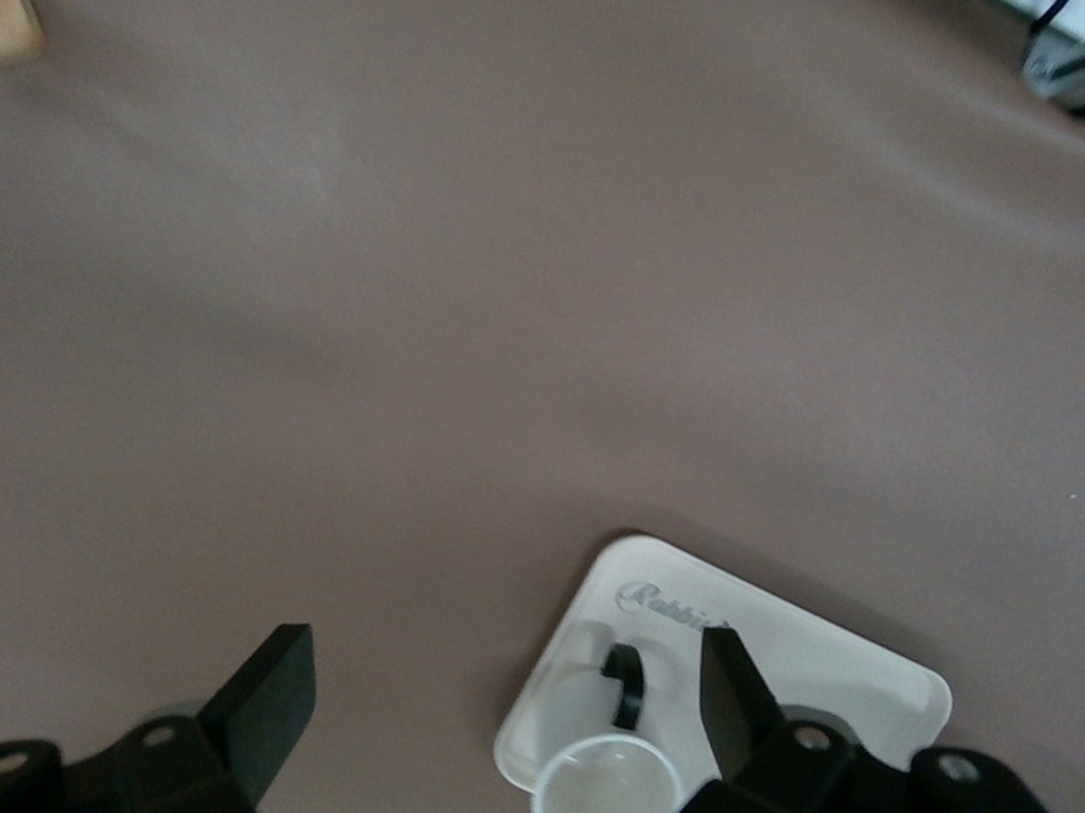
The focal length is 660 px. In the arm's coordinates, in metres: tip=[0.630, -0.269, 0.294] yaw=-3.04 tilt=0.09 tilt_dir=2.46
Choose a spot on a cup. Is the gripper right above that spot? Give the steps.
Cup: pixel (609, 781)
Going straight down, the gripper lands at: (507, 439)
Gap right in the image ≈ 0.068 m
Gap up in the image ≈ -0.251 m
Image right, in the arm's axes = (cos(yaw), sin(yaw)) = (cos(-3.04), sin(-3.04)) = (-0.995, -0.101)
Image up, in the arm's axes = (-sin(yaw), cos(yaw)) = (0.101, -0.995)
Move = gap right * image right + gap up * image up = 0.068 * (-0.995, -0.101) + (-0.251) * (0.101, -0.995) = (-0.093, 0.243) m
Target = tip + move = (0.630, -0.269) + (-0.093, 0.243) = (0.537, -0.026) m
Length of the move = sqrt((-0.093)^2 + 0.243^2) = 0.260 m
Lined up (within 0.02 m)? 0.260 >= 0.02, so no
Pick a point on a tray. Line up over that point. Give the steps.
Tray: pixel (848, 669)
Going straight down, the gripper lands at: (507, 439)
Gap right in the image ≈ 0.256 m
Gap up in the image ≈ -0.188 m
Image right, in the arm's axes = (cos(yaw), sin(yaw)) = (cos(-3.04), sin(-3.04)) = (-0.995, -0.101)
Image up, in the arm's axes = (-sin(yaw), cos(yaw)) = (0.101, -0.995)
Move = gap right * image right + gap up * image up = 0.256 * (-0.995, -0.101) + (-0.188) * (0.101, -0.995) = (-0.274, 0.161) m
Target = tip + move = (0.630, -0.269) + (-0.274, 0.161) = (0.356, -0.108) m
Length of the move = sqrt((-0.274)^2 + 0.161^2) = 0.318 m
Lined up to begin with (within 0.02 m)? 0.318 >= 0.02, so no
